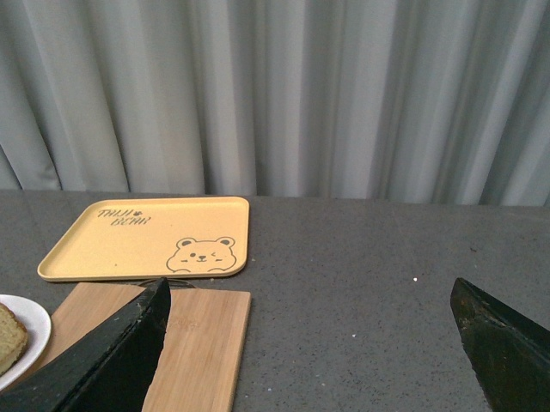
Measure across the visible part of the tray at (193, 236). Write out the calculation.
Physical size: about 31.8 cm
Edge pixels: (58, 241), (246, 236)
Size in the image = sqrt((246 - 58)^2 + (241 - 236)^2) = 188 px
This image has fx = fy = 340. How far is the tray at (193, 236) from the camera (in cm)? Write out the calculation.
Depth = focal length * physical size / size in the image = 340 * 31.8 / 188 = 57.5 cm
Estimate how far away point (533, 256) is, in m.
0.552
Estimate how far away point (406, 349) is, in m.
0.398
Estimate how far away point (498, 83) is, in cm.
58.8
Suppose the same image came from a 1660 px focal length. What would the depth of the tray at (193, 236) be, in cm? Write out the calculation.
Depth = focal length * physical size / size in the image = 1660 * 31.8 / 188 = 280.8 cm
